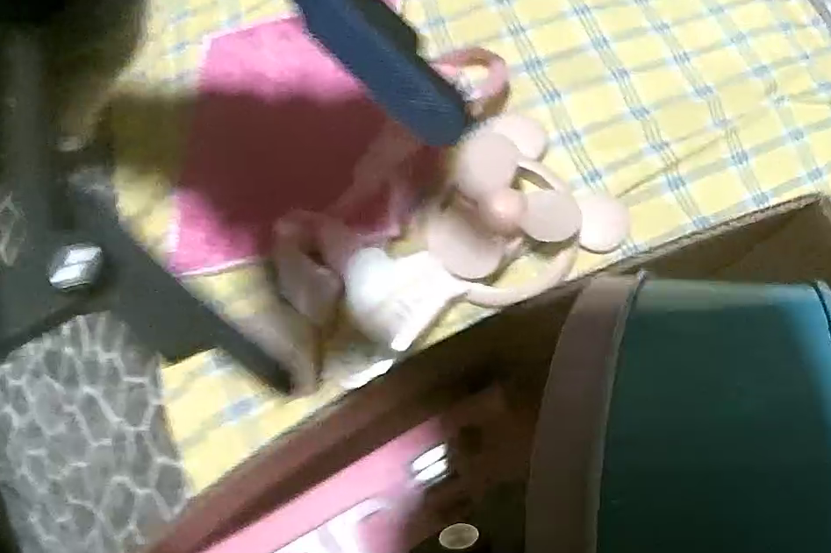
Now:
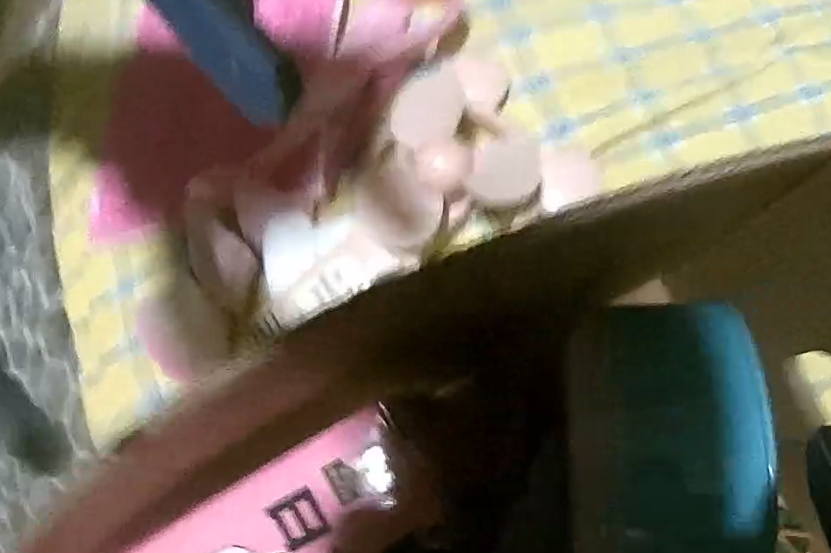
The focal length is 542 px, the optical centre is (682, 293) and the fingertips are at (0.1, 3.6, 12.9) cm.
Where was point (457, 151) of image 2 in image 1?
[513, 197]
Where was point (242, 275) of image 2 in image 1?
[329, 298]
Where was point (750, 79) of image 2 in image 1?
[747, 127]
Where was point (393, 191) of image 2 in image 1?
[460, 232]
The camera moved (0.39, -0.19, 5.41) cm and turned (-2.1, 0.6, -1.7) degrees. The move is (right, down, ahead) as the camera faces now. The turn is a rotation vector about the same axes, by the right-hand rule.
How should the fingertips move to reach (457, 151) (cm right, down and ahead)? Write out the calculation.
Same point in image 1: (513, 197)
Lens distortion: too large to triangulate
Depth ≈ 17.4 cm
Right of the camera ≈ -7.9 cm
Down from the camera ≈ -5.0 cm
Offset = (right, down, depth) - fingertips = (-7.9, -5.0, 17.4) - (0.1, 3.6, 12.9) = (-8.0, -8.6, 4.5) cm
Would closing now pinch that exact spot? no
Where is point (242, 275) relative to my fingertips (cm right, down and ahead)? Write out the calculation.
Same point in image 1: (329, 298)
Lens distortion: too large to triangulate
Depth ≈ 16.0 cm
Right of the camera ≈ -17.2 cm
Down from the camera ≈ -0.7 cm
Offset = (right, down, depth) - fingertips = (-17.2, -0.7, 16.0) - (0.1, 3.6, 12.9) = (-17.3, -4.3, 3.1) cm
Would closing now pinch that exact spot? no
